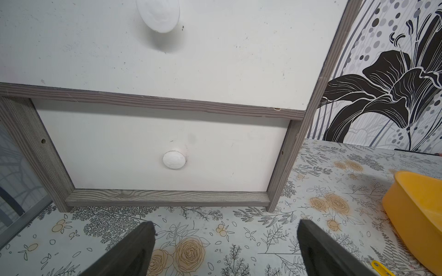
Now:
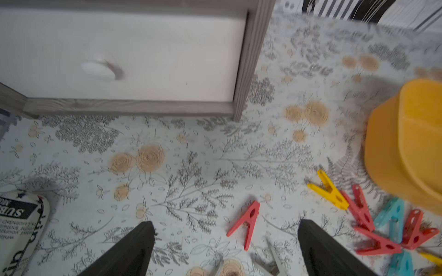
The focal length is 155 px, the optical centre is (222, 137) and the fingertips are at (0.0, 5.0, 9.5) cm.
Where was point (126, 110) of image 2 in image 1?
[170, 200]
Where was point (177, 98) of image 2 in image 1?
[218, 188]
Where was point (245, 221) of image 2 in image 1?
out of view
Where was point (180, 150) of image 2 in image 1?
[222, 244]
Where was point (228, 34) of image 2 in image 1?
[275, 136]
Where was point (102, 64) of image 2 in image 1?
[181, 154]
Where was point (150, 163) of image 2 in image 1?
[189, 262]
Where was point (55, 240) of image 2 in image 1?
out of view
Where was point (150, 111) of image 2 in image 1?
[193, 201]
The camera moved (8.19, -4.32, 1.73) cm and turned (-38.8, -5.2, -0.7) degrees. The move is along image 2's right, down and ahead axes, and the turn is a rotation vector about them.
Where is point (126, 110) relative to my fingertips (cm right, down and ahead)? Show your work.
In image 1: (170, 200)
Lens distortion: small
Corrected for the turn = (170, 200) rotated by (38.8, 5.2, 0.7) degrees = (187, 90)
Shift in x = 187 − 126 = 61 px
Pixels from centre = 187 − 222 = -35 px
Depth = (focal length × move right − pixels from centre × move ahead) ÷ shift = (155 × 8.19 − (-35) × 1.73) ÷ 61 = (1269.45 − (-60.55)) ÷ 61 = 1330 ÷ 61 = 21.8 cm
Right of the camera ≈ -13.4 cm
Down from the camera ≈ -3.6 cm
Offset = (right, down, depth) − fingertips = (-13.4, -3.6, 21.8) − (0.0, 5.0, 9.5) = (-13.4, -8.6, 12.3) cm
Is that point where the fingertips would close? no
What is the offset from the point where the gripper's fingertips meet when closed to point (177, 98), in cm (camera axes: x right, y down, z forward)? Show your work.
In image 1: (218, 188)
Lens distortion: small
Corrected for the turn = (218, 188) rotated by (38.8, 5.2, 0.7) degrees = (233, 79)
Shift in x = 233 − 177 = 56 px
Pixels from centre = 233 − 222 = 11 px
Depth = (focal length × move right − pixels from centre × move ahead) ÷ shift = (155 × 8.19 − 11 × 1.73) ÷ 56 = (1269.45 − 19.03) ÷ 56 = 1250.42 ÷ 56 = 22.3 cm
Right of the camera ≈ -6.5 cm
Down from the camera ≈ -5.3 cm
Offset = (right, down, depth) − fingertips = (-6.5, -5.3, 22.3) − (0.0, 5.0, 9.5) = (-6.5, -10.3, 12.8) cm
Is that point where the fingertips would close? no
